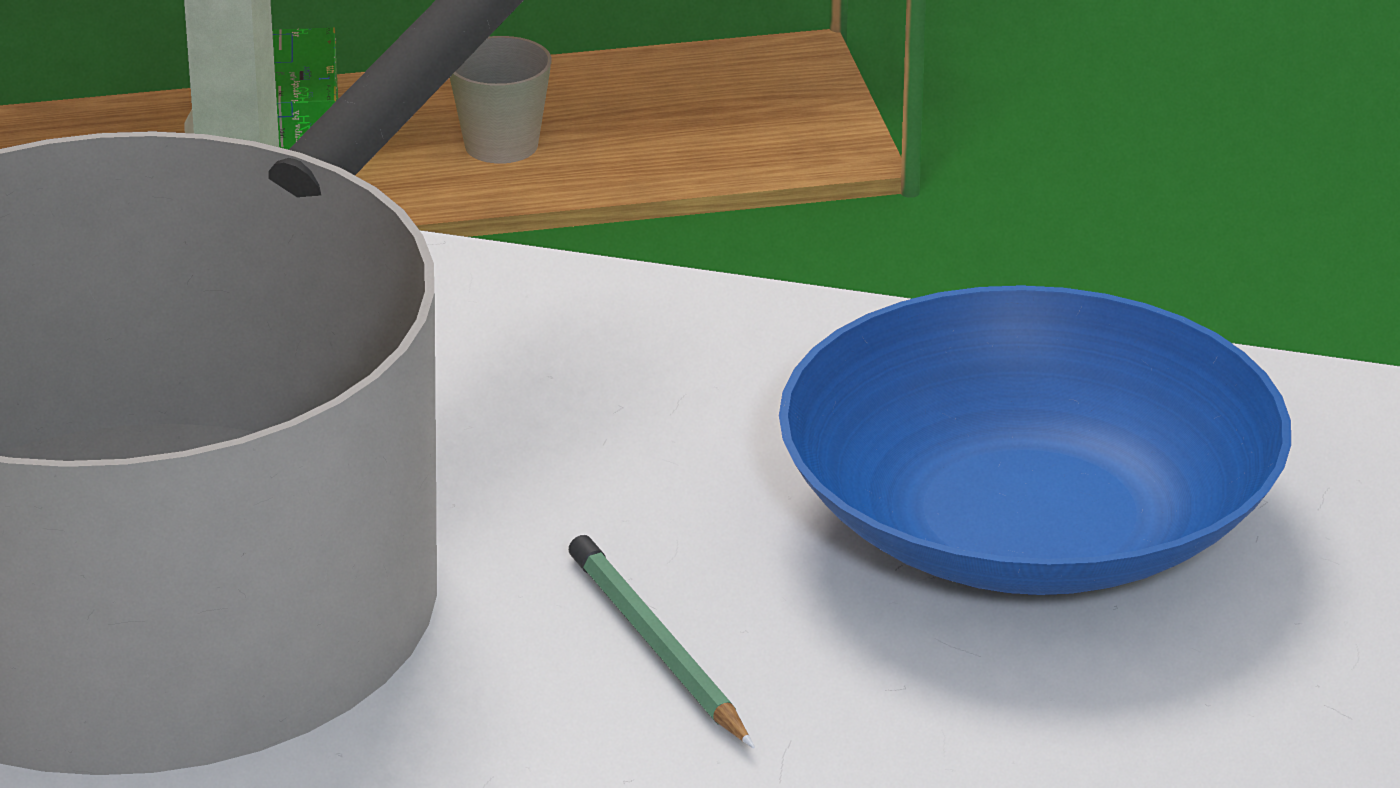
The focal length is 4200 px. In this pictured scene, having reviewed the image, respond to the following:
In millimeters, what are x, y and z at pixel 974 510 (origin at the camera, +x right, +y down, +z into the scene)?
(91, 39, 1397)

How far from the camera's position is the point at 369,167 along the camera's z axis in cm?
341.8

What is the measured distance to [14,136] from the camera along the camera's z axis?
346.1cm

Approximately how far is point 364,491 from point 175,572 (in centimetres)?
6.6

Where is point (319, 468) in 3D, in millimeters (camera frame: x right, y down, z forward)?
(-113, 22, 1253)

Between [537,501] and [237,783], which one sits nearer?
[237,783]

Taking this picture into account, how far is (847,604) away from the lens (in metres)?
1.359

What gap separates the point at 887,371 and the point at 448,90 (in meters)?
2.128

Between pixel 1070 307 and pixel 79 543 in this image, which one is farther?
pixel 1070 307

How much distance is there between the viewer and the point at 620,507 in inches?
55.34

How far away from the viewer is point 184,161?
4.553 feet

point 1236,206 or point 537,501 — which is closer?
point 537,501

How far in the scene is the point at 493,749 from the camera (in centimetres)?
129.4

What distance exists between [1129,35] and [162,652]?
8.123 ft

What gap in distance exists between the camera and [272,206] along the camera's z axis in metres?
1.387

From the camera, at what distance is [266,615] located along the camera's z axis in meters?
1.267

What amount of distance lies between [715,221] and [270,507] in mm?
2140

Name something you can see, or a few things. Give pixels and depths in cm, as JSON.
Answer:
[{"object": "pencil", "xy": [657, 636], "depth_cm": 133.0}]
